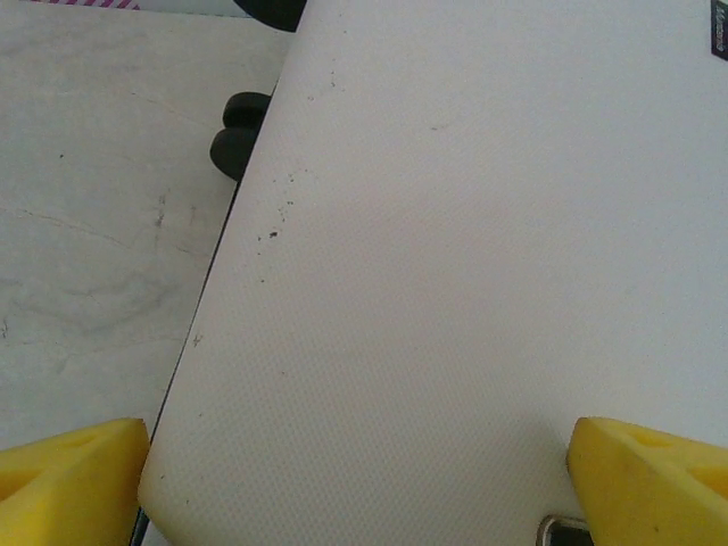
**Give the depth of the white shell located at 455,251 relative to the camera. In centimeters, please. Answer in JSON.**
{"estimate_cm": 10.0}

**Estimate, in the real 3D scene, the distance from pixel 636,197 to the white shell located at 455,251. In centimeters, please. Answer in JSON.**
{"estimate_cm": 5.4}

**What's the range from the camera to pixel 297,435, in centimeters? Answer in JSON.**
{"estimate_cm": 8.5}

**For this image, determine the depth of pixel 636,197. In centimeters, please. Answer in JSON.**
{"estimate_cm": 11.4}

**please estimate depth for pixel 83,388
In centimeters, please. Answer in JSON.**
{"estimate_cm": 27.7}

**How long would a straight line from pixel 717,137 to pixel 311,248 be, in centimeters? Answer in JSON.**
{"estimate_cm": 12.4}

